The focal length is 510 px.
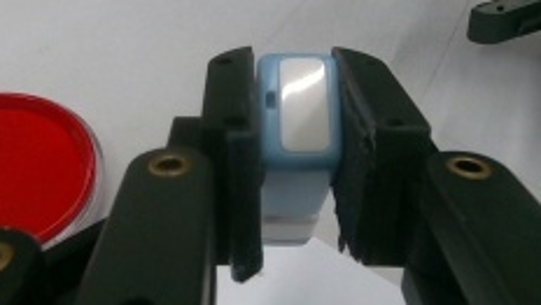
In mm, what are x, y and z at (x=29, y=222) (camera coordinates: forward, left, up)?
(183, 88, -26)

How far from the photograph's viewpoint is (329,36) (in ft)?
0.996

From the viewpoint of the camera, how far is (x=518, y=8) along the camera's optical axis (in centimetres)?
23.3

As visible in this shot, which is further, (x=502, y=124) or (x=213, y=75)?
(x=502, y=124)

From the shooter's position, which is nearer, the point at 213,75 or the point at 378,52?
the point at 213,75

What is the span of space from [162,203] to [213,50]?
0.702 ft

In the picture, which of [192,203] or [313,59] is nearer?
[192,203]

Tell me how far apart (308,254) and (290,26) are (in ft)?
0.476

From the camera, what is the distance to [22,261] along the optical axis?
0.060 metres

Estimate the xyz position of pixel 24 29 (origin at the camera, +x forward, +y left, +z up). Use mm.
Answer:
(253, 126, 63)

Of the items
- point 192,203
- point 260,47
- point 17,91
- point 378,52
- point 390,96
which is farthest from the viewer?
point 378,52

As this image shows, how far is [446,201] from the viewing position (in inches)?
2.85

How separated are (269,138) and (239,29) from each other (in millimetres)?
202

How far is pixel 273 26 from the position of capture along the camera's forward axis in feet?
0.975

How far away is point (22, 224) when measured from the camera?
18.2 cm

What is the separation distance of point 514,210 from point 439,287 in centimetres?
1.9

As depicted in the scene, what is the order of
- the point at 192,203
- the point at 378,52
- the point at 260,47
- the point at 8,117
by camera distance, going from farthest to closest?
1. the point at 378,52
2. the point at 260,47
3. the point at 8,117
4. the point at 192,203

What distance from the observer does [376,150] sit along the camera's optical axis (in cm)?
8.5

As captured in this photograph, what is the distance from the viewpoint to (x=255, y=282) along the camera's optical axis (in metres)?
0.203

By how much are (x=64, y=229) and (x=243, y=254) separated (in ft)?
0.377

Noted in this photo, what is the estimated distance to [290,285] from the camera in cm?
20.6

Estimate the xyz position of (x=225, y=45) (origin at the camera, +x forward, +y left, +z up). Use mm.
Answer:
(279, 25, 60)
